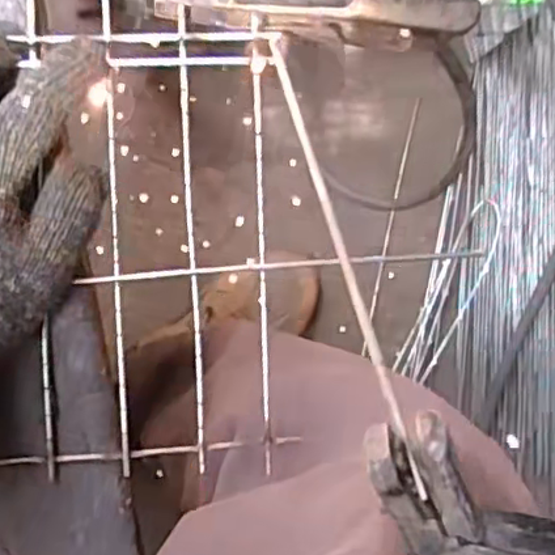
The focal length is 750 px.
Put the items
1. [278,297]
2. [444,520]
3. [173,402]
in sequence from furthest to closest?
[278,297] → [173,402] → [444,520]

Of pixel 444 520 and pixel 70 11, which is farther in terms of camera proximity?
pixel 70 11

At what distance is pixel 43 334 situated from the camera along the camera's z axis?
373 mm

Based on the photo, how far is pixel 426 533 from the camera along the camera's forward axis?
24.3 cm

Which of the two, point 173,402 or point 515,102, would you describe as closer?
point 173,402

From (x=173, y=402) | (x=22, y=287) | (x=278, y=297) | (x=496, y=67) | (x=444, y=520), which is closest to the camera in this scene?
(x=444, y=520)

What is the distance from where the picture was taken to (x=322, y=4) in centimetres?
38.8

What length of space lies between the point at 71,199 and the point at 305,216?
0.466m

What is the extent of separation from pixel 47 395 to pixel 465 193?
0.591m

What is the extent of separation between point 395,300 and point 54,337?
515 millimetres

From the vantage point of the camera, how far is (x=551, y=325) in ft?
2.797

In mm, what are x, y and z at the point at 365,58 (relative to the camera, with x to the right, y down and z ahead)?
(94, -235, 827)

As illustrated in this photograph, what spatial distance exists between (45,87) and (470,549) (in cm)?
27.2

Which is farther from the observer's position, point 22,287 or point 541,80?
point 541,80

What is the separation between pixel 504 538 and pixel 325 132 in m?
0.636

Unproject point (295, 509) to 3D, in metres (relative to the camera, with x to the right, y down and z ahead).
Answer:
(0.009, 0.115, 0.363)

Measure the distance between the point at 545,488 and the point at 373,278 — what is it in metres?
0.309

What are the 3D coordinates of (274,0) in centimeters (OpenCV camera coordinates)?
(-0.2, -13.9, 38.5)

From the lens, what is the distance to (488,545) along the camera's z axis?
0.819 ft

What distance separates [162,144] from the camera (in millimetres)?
794

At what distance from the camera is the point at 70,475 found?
0.377 m

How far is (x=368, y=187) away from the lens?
2.779ft

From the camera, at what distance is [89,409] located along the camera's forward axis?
1.252ft
